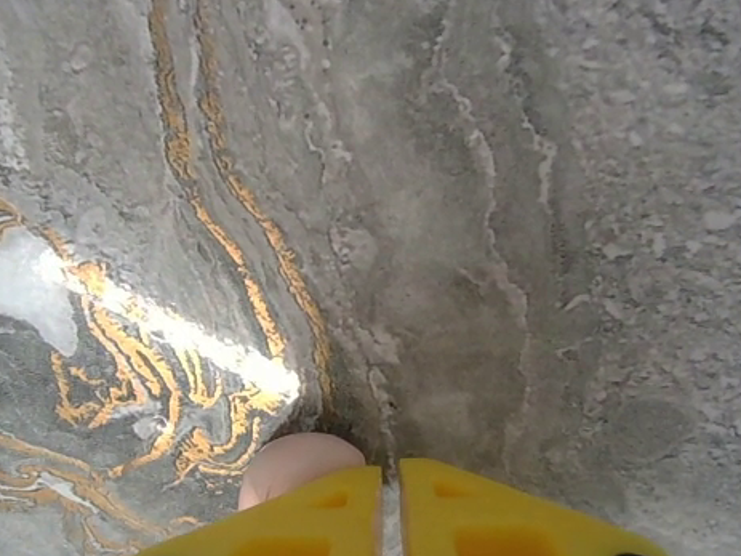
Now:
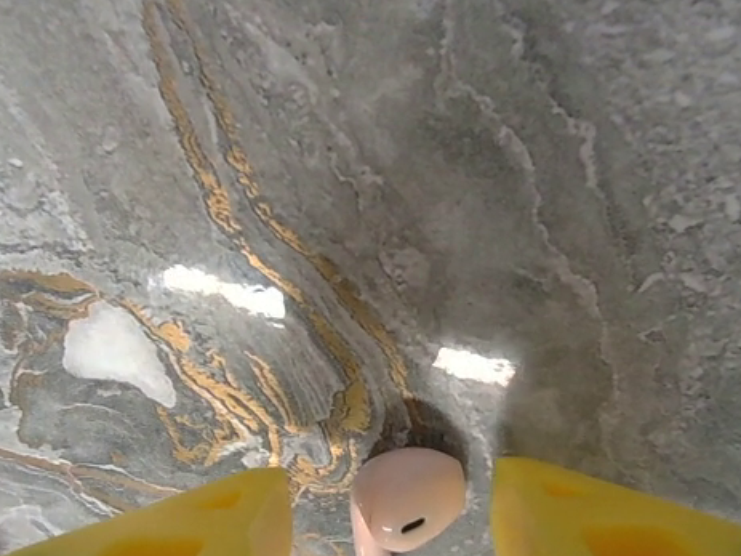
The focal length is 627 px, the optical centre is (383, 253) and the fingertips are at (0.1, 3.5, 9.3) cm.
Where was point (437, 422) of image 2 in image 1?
[349, 411]
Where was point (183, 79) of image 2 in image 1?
[176, 15]
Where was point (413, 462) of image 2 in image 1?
[319, 446]
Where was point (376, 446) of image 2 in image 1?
[281, 428]
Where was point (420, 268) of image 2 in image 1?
[367, 251]
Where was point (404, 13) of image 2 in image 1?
[409, 4]
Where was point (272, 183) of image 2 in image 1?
[241, 138]
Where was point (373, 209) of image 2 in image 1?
[336, 183]
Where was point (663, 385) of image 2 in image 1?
[569, 404]
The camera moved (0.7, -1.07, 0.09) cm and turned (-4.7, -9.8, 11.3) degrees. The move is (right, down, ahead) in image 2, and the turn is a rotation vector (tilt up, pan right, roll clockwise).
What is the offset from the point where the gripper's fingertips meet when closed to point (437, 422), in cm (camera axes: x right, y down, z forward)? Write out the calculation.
Same point in image 1: (349, 411)
Lens distortion: small
With the camera's turn undone = (349, 411) rotated by (4.7, 9.8, -11.3) degrees = (482, 352)
Shift in y = 352 − 422 = -70 px
Pixels from centre = 352 − 253 = 99 px
Depth = (focal length × move down − pixels from centre × move ahead) ÷ shift = (627 × (-1.07) − 99 × 0.09) ÷ (-70) = (-670.89 − 8.91) ÷ (-70) = -679.8 ÷ (-70) = 9.7 cm
Right of the camera = (x − centre x) × depth ÷ focal length = (437 − 383) × 9.7 ÷ 627 = 0.8 cm
Down from the camera = (y − centre y) × depth ÷ focal length = (422 − 253) × 9.7 ÷ 627 = 2.6 cm
From the fingertips = (right, down, depth) − fingertips = (0.8, 2.6, 9.7) − (0.1, 3.5, 9.3) = (0.7, -0.9, 0.4) cm
Between the fingers? maybe
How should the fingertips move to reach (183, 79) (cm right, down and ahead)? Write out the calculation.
Same point in image 1: (176, 15)
Lens distortion: small
With the camera's turn undone = (176, 15) rotated by (4.7, 9.8, -11.3) degrees = (238, 2)
Shift in y = 2 − 79 = -77 px
Pixels from centre = 2 − 253 = -251 px
Depth = (focal length × move down − pixels from centre × move ahead) ÷ shift = (627 × (-1.07) − (-251) × 0.09) ÷ (-77) = (-670.89 − (-22.59)) ÷ (-77) = -648.3 ÷ (-77) = 8.4 cm
Right of the camera = (x − centre x) × depth ÷ focal length = (183 − 383) × 8.4 ÷ 627 = -2.7 cm
Down from the camera = (y − centre y) × depth ÷ focal length = (79 − 253) × 8.4 ÷ 627 = -2.3 cm
From the fingertips = (right, down, depth) − fingertips = (-2.7, -2.3, 8.4) − (0.1, 3.5, 9.3) = (-2.8, -5.8, -0.9) cm
Between the fingers? no
